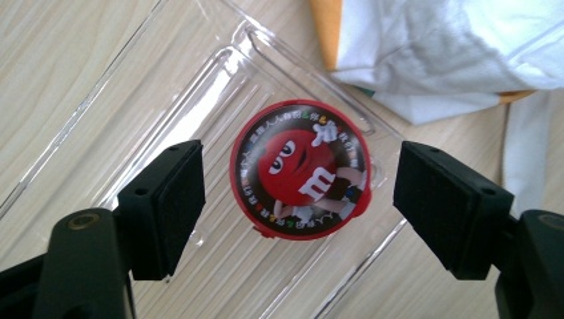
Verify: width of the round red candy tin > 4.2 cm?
yes
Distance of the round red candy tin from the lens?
12.9 cm
